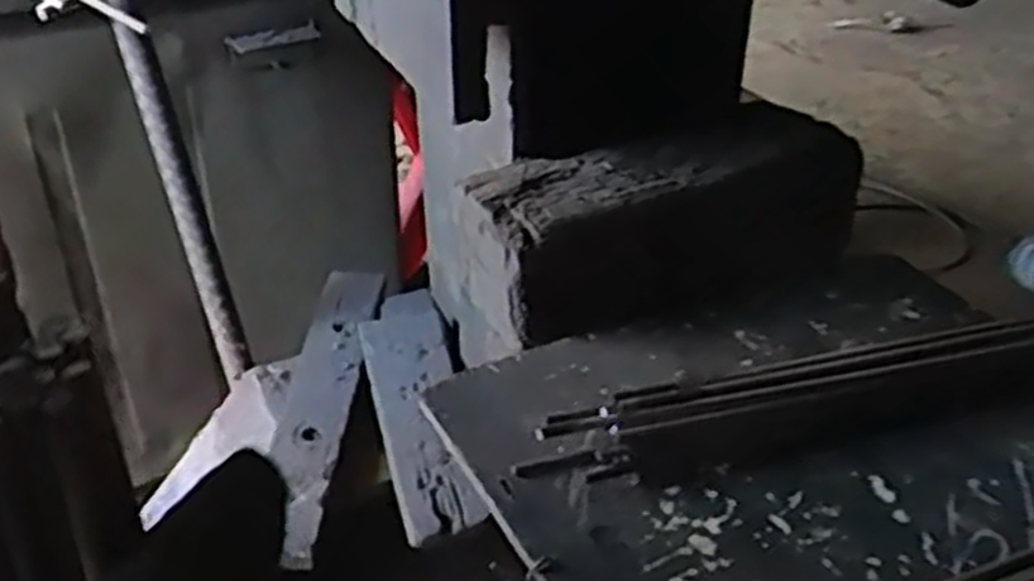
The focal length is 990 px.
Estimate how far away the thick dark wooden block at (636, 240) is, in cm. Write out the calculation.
Edge pixels: (461, 271), (861, 169)
Actual span ≈ 23.9 cm
Span in pixels = sqrt((861 - 461)^2 + (271 - 169)^2) = 413 px
Distance from the camera = focal length * actual span / span in pixels = 990 * 23.9 / 413 = 57.3 cm
